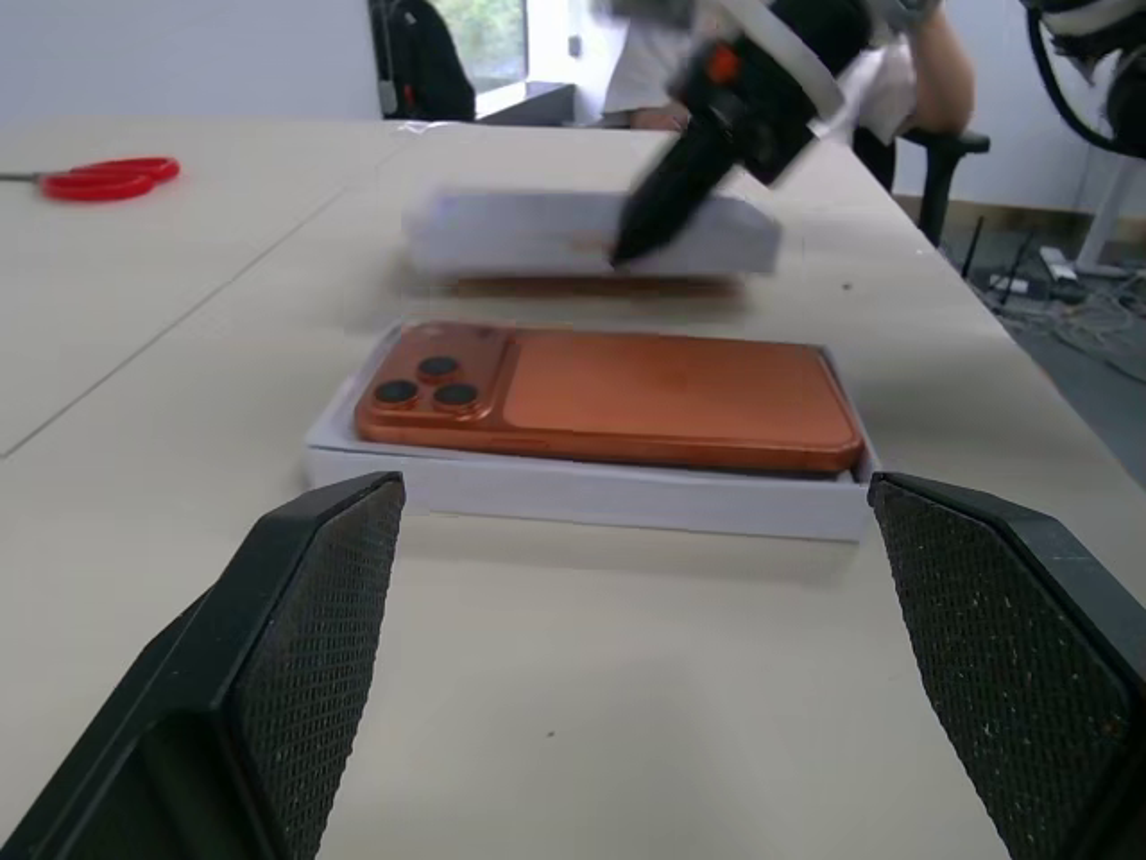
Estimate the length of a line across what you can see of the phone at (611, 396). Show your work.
Actual size ≈ 15.9 cm
Opposite edges: (373, 381), (850, 412)
Size in pixels = sqrt((850 - 373)^2 + (412 - 381)^2) = 478 px
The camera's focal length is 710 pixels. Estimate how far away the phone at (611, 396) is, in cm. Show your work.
Distance from the camera = focal length * actual size / size in pixels = 710 * 15.9 / 478 = 23.6 cm
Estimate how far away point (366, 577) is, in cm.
8.7
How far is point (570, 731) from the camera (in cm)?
15.5
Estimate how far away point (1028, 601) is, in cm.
6.8
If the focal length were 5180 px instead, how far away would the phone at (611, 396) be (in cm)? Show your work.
Distance from the camera = focal length * actual size / size in pixels = 5180 * 15.9 / 478 = 172.3 cm
